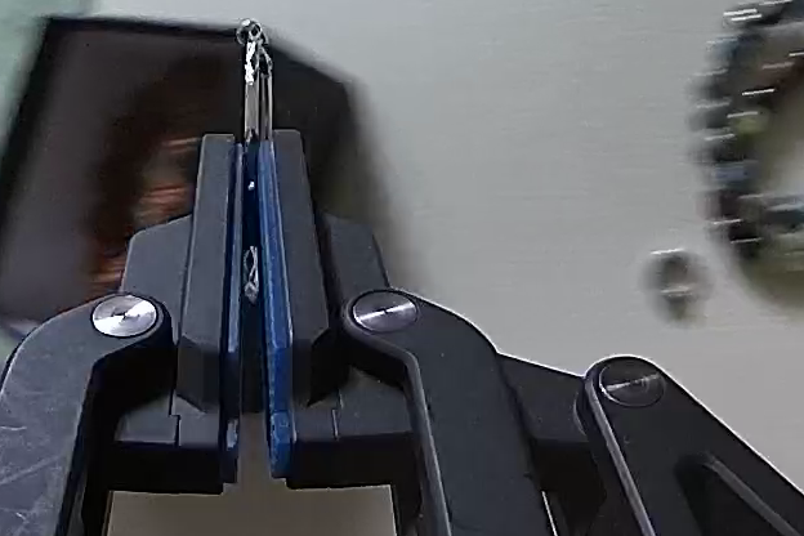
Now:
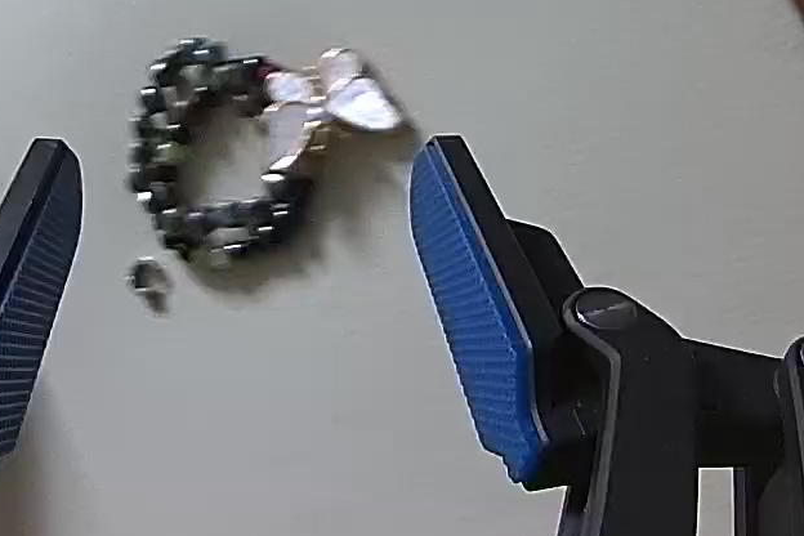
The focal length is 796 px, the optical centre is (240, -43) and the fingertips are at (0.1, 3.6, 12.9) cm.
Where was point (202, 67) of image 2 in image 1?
out of view
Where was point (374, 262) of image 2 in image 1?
out of view
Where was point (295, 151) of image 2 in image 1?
out of view
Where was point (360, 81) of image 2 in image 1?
out of view
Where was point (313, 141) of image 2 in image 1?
out of view
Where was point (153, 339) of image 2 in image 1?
[666, 354]
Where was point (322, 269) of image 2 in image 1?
out of view
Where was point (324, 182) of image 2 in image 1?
out of view
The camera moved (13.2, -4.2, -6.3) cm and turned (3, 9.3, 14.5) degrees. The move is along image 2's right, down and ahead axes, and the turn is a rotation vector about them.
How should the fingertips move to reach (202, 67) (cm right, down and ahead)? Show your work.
In image 1: out of view, so can't triangulate
Depth ~ 25.0 cm
Right of the camera = (x - centre x) * depth / focal length = (202 - 240) * 25.0 / 796 = -1.2 cm
Down from the camera = (y - centre y) * depth / focal length = (67 - (-43)) * 25.0 / 796 = 3.5 cm
From the fingertips = (right, down, depth) - fingertips = (-1.2, 3.5, 25.0) - (0.1, 3.6, 12.9) = (-1.3, -0.1, 12.1) cm
Would the fingertips close on that exact spot? no
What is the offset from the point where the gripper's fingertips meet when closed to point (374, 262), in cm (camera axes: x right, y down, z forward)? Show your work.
In image 1: out of view, so can't triangulate
Depth ~ 20.0 cm
Right of the camera ~ 3.6 cm
Down from the camera ~ 8.2 cm
From the fingertips = (right, down, depth) - fingertips = (3.6, 8.2, 20.0) - (0.1, 3.6, 12.9) = (3.5, 4.6, 7.1) cm
Would the fingertips close on that exact spot? no
